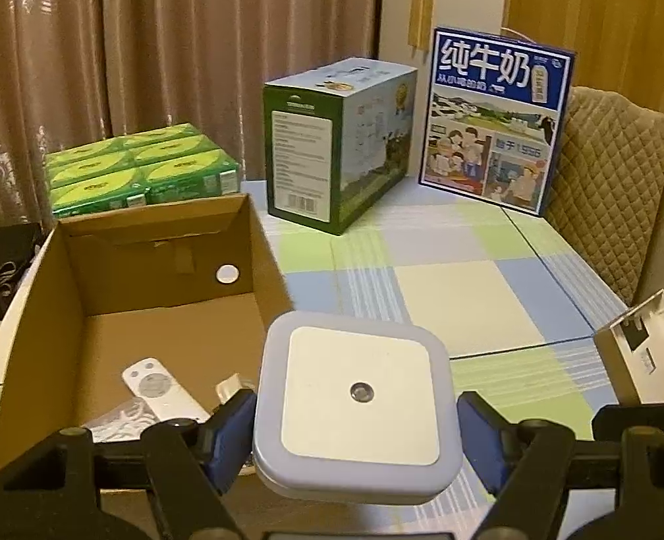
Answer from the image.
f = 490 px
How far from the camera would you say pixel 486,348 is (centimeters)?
around 51.1 cm
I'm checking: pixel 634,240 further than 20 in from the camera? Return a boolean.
true
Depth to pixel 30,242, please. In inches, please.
around 59.3 in
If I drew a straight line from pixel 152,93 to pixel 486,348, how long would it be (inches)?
around 54.1 in
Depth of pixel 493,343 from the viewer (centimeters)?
around 51.9 cm
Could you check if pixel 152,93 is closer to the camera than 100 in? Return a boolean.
true
